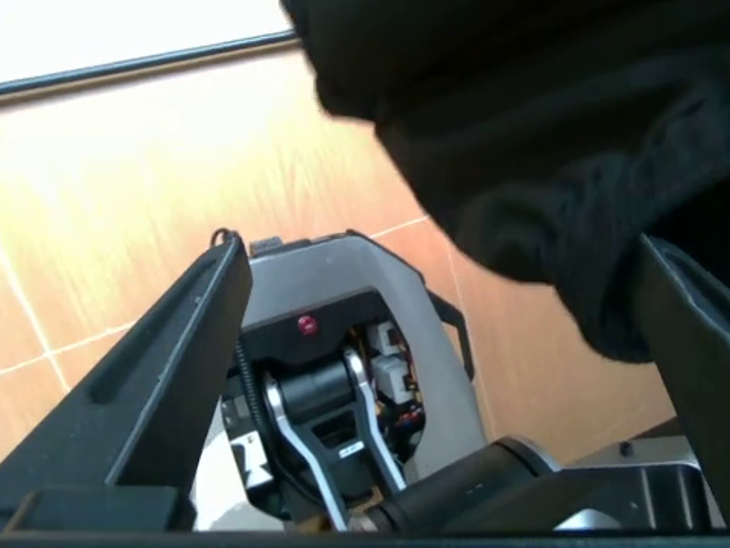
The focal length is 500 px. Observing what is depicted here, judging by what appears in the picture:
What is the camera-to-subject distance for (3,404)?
88.5 centimetres

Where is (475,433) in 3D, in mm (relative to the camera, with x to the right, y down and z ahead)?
(214, 308, 946)

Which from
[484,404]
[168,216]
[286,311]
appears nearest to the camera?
[286,311]

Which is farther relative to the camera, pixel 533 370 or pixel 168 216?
pixel 533 370

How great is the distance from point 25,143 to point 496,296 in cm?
101.8

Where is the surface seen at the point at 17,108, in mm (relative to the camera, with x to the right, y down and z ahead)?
(-569, -272, 851)

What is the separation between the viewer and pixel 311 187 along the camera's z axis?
41.24 inches

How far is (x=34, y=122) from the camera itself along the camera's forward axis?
2.828ft

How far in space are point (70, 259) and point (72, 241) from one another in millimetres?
32

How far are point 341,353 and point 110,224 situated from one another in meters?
0.47

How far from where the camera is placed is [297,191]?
1037 mm

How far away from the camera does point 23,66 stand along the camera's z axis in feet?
2.78

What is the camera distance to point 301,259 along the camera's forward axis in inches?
31.39

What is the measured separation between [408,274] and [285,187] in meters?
0.33

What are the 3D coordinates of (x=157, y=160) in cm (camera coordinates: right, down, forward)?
(-37.9, -20.8, 93.6)

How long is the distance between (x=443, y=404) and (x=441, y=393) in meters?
0.02

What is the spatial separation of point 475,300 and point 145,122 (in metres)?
0.81

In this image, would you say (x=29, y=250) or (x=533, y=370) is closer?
(x=29, y=250)

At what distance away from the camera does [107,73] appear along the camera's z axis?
878 mm

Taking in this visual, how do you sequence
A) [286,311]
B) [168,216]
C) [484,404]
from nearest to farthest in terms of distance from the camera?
[286,311], [168,216], [484,404]

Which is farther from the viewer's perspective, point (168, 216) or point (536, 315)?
point (536, 315)

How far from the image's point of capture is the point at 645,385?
1.49 metres

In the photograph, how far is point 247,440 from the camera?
0.81 meters
